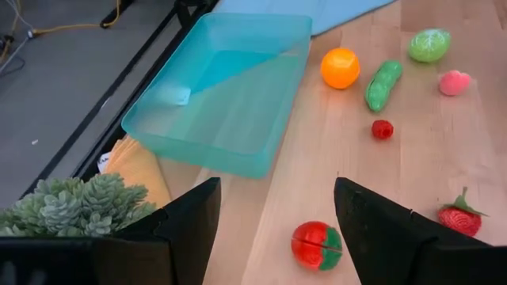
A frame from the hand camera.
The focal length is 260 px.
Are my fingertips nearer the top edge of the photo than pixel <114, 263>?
Yes.
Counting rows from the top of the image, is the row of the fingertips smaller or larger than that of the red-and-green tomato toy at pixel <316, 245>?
The row number is smaller for the fingertips.
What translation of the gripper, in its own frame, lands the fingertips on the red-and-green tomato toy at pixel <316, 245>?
Shift 0.043 metres to the right, 0.106 metres down and 0.087 metres forward.
